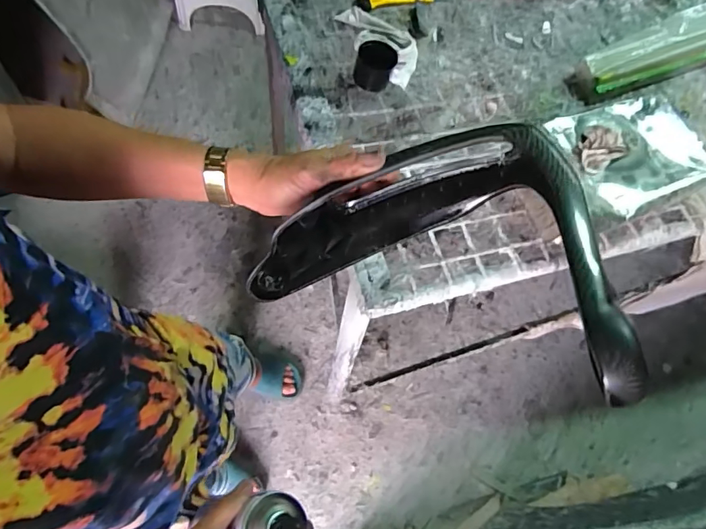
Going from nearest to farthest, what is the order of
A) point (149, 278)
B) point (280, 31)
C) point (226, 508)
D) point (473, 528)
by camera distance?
point (226, 508), point (280, 31), point (473, 528), point (149, 278)

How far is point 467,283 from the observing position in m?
0.727

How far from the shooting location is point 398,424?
1.453 metres

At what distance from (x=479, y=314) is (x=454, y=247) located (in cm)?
91.3

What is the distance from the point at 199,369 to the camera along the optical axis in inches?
23.26

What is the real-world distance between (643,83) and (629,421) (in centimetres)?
106.0

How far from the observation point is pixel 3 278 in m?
0.263

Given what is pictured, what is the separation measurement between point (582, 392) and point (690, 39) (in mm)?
1034

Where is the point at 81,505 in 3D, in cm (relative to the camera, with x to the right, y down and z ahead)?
(-18.7, 16.6, 31.8)

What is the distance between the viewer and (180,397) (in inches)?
18.14

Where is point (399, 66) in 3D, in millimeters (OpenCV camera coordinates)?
(77, -335, 820)

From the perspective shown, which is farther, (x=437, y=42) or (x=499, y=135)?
(x=437, y=42)

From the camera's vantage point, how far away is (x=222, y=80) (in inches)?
75.63

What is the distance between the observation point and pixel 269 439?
4.560 feet

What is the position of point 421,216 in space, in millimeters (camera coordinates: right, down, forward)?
(55, -39, 393)

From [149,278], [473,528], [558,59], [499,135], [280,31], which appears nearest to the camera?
[499,135]

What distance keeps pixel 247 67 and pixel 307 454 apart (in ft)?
4.896

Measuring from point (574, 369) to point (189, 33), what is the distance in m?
1.888

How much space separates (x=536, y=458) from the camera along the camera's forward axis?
145.3 cm

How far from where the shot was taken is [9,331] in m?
0.259

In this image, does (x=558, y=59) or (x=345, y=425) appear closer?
(x=558, y=59)

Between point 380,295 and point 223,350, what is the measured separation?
28.1cm
